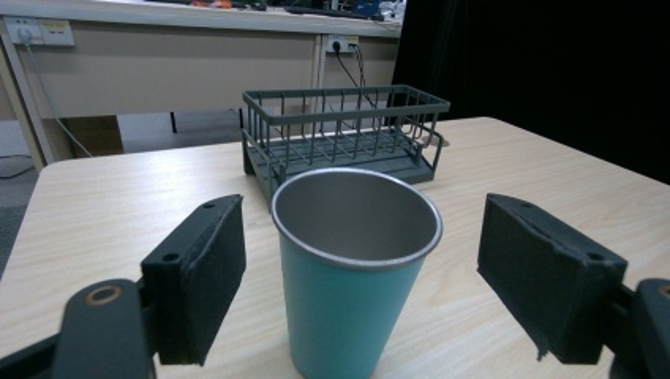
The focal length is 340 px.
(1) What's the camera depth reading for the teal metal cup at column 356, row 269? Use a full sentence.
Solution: The teal metal cup at column 356, row 269 has a depth from the camera of 0.136m.
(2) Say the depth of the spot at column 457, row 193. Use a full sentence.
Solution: The camera is separated from the spot at column 457, row 193 by 0.437m.
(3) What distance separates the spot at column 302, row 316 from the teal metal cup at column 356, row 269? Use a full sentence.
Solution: As the crow flies, the spot at column 302, row 316 to the teal metal cup at column 356, row 269 is 0.055m.
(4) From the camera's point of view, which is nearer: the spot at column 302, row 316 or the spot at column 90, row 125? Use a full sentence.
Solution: Of the spot at column 302, row 316 and the spot at column 90, row 125, nearest the camera position is the spot at column 302, row 316.
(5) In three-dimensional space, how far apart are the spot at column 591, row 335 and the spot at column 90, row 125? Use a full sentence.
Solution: A straight line from the spot at column 591, row 335 to the spot at column 90, row 125 would be 2.079m long.
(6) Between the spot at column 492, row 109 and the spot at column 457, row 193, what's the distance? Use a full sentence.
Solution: Measured in 3D, the distance from the spot at column 492, row 109 to the spot at column 457, row 193 is 1.158m.
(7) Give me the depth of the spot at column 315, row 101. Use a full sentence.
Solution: By my estimate, the spot at column 315, row 101 is 1.829m from the camera.
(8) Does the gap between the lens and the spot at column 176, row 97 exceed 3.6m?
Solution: No
